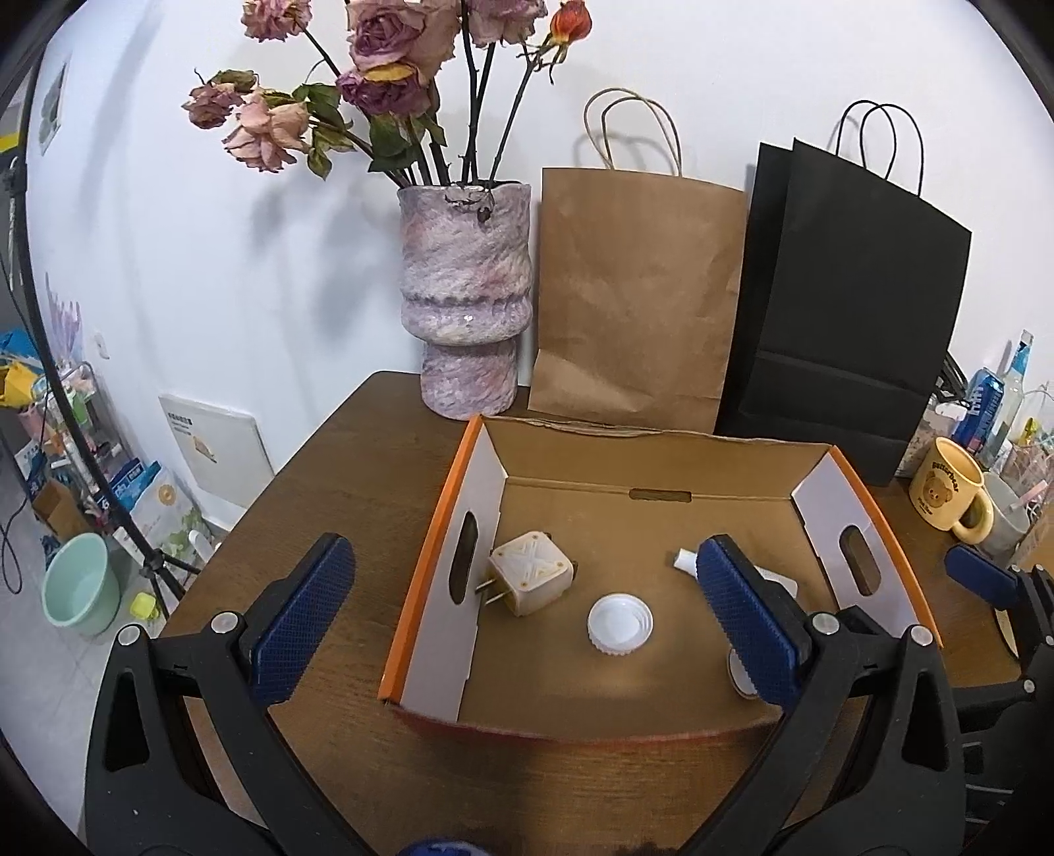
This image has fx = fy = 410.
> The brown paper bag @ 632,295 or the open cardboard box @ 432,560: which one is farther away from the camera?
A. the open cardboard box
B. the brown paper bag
B
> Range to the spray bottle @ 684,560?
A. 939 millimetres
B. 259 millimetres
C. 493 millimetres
B
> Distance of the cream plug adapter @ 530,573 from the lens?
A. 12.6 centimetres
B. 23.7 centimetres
B
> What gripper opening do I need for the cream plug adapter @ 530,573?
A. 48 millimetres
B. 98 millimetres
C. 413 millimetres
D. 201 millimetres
A
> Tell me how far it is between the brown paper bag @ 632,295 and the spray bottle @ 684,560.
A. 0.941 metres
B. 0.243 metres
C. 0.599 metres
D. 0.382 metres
B
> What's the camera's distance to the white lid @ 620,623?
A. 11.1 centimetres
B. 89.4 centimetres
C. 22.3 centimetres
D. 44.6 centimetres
C
